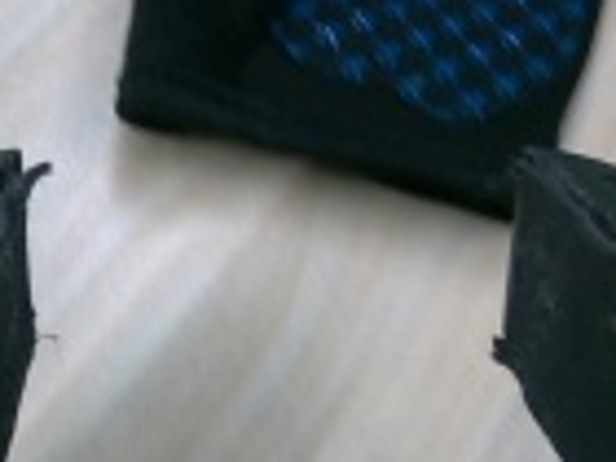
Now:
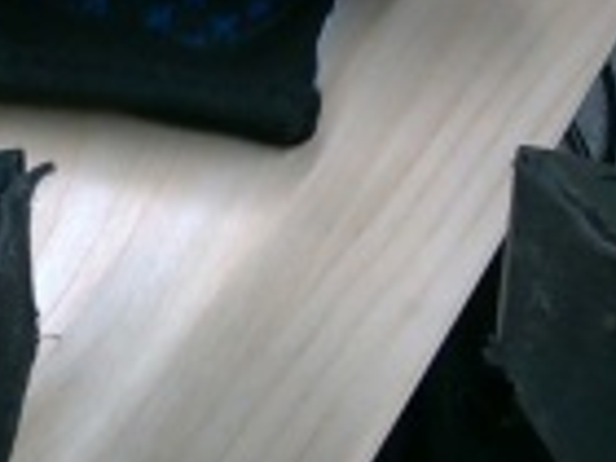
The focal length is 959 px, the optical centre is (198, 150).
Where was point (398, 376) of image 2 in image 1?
out of view
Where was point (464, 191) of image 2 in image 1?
out of view
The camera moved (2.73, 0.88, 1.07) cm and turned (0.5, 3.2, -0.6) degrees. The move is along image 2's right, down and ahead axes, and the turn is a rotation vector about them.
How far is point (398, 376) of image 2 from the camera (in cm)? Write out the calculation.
Same point in image 1: out of view, so can't triangulate
Depth ≈ 12.8 cm
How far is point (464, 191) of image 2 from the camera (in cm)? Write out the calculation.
Same point in image 1: out of view, so can't triangulate
Depth ≈ 14.5 cm
